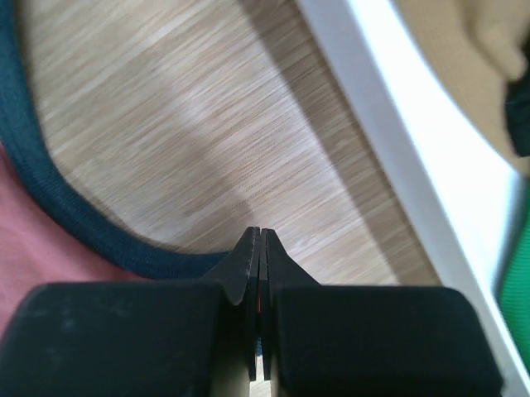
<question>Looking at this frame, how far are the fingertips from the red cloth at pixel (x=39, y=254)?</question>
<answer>10.9 cm</answer>
